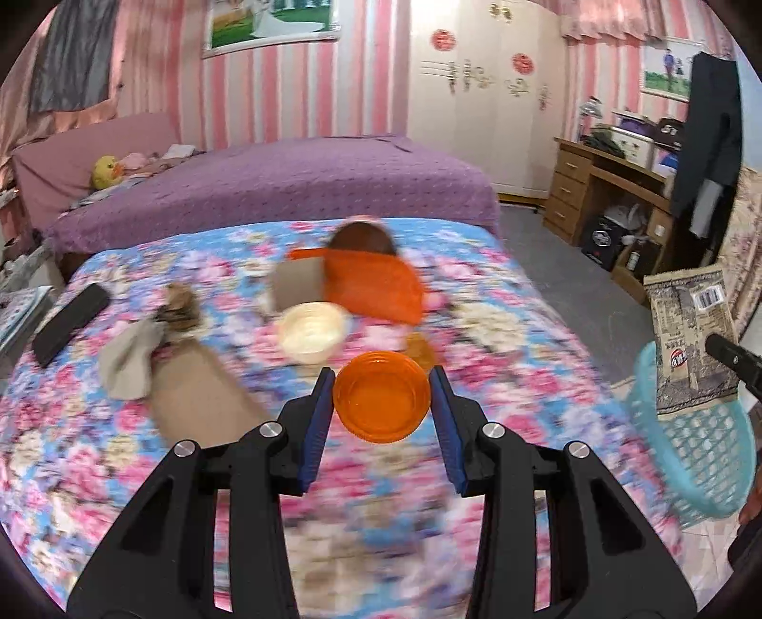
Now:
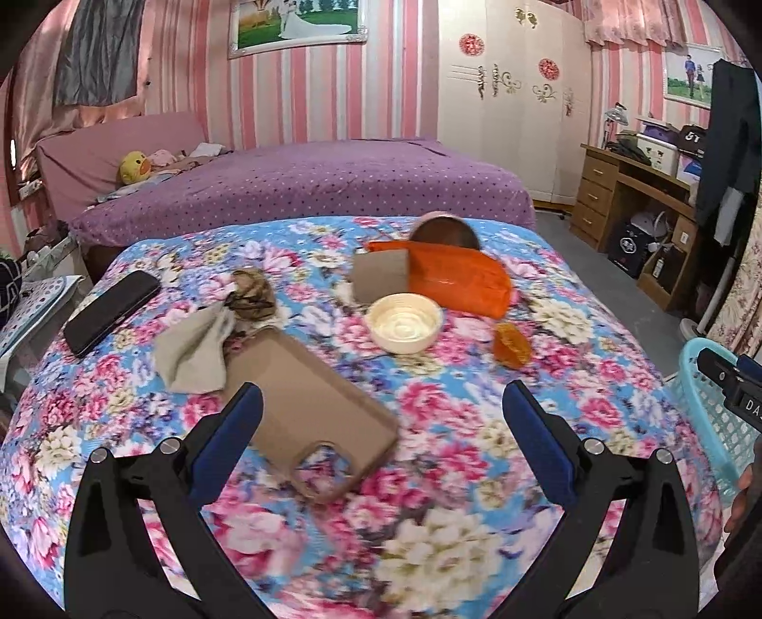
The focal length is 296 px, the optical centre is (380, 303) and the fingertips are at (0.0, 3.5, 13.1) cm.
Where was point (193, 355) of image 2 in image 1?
[126, 366]
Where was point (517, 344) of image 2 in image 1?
[427, 355]
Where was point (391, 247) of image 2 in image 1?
[309, 255]
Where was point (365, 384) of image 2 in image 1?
[264, 394]
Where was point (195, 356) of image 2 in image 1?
[127, 366]
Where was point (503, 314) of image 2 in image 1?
[418, 321]
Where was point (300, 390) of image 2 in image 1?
[209, 399]
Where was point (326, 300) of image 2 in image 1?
[250, 309]
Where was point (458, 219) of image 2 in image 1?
[375, 224]
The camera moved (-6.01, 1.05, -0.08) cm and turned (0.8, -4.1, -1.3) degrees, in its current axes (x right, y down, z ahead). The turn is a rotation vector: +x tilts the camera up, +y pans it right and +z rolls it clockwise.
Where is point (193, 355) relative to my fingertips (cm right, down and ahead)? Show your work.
In image 1: (126, 366)
Lens distortion: too large to triangulate
Depth by eye ~ 19.5 cm
Right of the camera ~ -14.7 cm
Down from the camera ~ 4.1 cm
From the fingertips = (right, down, depth) - fingertips = (-14.7, 4.1, 19.5) - (0.0, 3.5, 13.1) = (-14.7, 0.6, 6.4) cm
Between the fingers? no
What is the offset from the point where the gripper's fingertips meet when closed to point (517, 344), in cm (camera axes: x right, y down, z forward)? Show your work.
In image 1: (427, 355)
Lens distortion: too large to triangulate
Depth by eye ~ 21.0 cm
Right of the camera ~ 10.6 cm
Down from the camera ~ 3.2 cm
From the fingertips = (right, down, depth) - fingertips = (10.6, 3.2, 21.0) - (0.0, 3.5, 13.1) = (10.6, -0.3, 7.9) cm
Between the fingers? no
